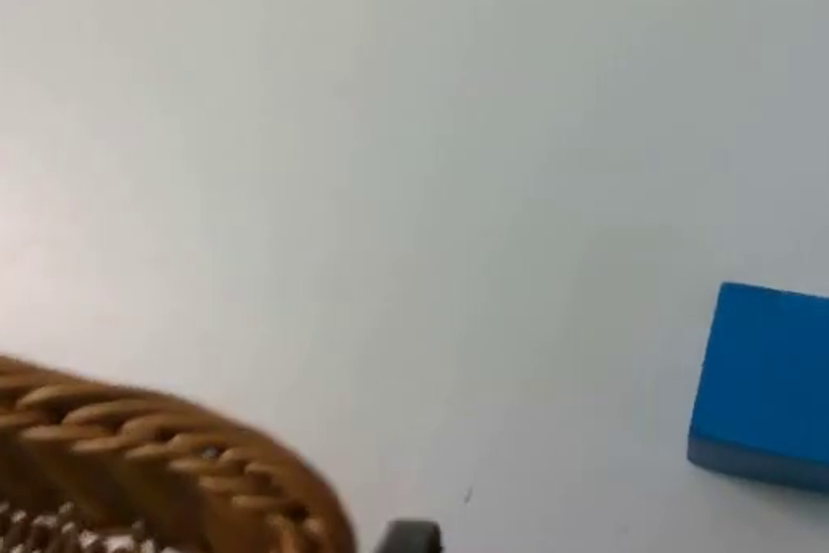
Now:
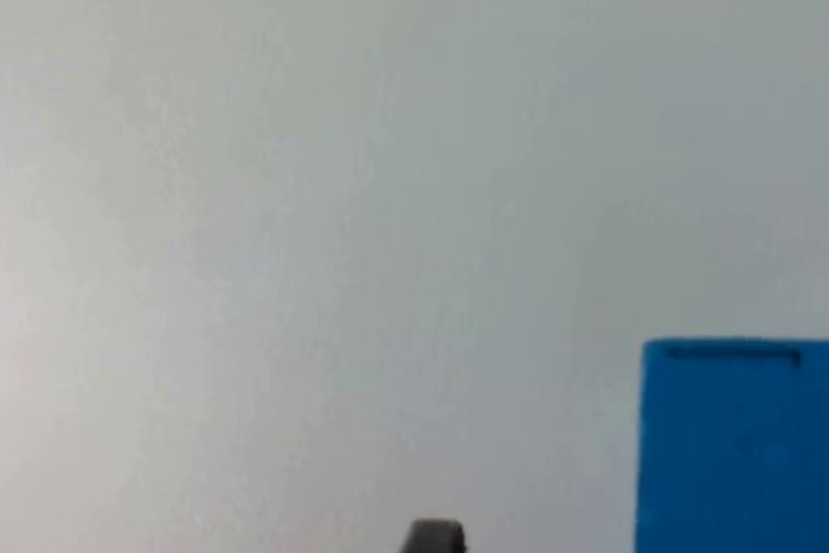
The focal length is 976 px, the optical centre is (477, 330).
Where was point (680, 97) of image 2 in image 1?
[758, 206]
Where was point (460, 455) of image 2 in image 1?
[625, 350]
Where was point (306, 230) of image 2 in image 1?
[565, 235]
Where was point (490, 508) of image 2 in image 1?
[636, 376]
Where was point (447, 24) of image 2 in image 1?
[651, 151]
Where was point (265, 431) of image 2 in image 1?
[530, 325]
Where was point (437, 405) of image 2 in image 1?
[617, 326]
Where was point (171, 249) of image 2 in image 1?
[494, 232]
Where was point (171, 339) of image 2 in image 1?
[488, 275]
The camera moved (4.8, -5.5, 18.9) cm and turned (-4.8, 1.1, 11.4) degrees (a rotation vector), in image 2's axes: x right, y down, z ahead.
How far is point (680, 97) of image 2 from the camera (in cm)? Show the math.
Match in image 1: (758, 206)
Lens distortion: small
With the camera's turn undone = (758, 206) rotated by (4.8, -1.1, -11.4) degrees = (704, 71)
Parallax in y = 71 - 97 = -26 px
Pixels from centre = 71 - 330 = -259 px
Depth = (focal length · move down - pixels from centre · move ahead) / parallax = (976 · (-5.5) - (-259) · 18.9) / (-26) = (-5368 - (-4895.1)) / (-26) = -472.9 / (-26) = 18.2 cm
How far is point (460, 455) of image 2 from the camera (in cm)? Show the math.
Match in image 1: (625, 350)
Lens distortion: small
With the camera's turn undone = (625, 350) rotated by (4.8, -1.1, -11.4) degrees = (599, 241)
Parallax in y = 241 - 455 = -214 px
Pixels from centre = 241 - 330 = -89 px
Depth = (focal length · move down - pixels from centre · move ahead) / parallax = (976 · (-5.5) - (-89) · 18.9) / (-214) = (-5368 - (-1682.1)) / (-214) = -3685.9 / (-214) = 17.2 cm
